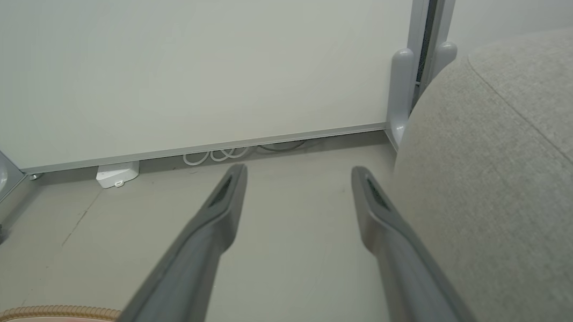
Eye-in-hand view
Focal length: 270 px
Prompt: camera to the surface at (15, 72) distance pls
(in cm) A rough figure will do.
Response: About 50 cm.

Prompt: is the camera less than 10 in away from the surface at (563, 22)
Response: No.

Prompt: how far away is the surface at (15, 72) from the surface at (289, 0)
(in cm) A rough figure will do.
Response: About 53 cm.

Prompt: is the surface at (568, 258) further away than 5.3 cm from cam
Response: Yes.

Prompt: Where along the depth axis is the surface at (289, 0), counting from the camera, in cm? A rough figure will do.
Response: About 42 cm.

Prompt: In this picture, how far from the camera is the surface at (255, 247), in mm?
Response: About 494 mm.

